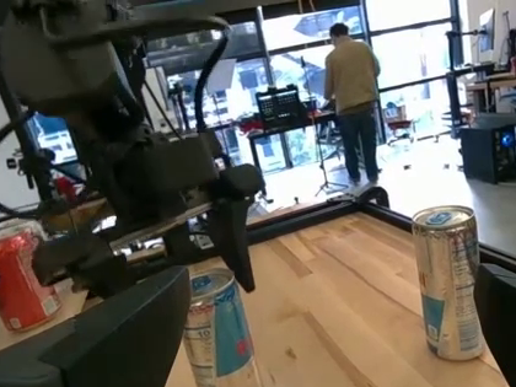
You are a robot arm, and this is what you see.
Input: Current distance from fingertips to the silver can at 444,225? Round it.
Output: About 24 cm.
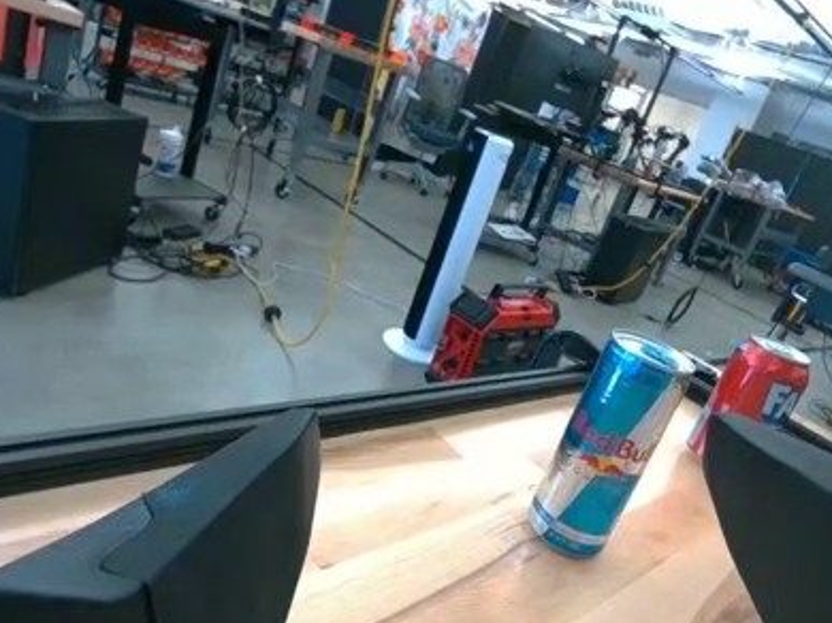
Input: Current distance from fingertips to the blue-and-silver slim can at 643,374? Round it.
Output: About 29 cm.
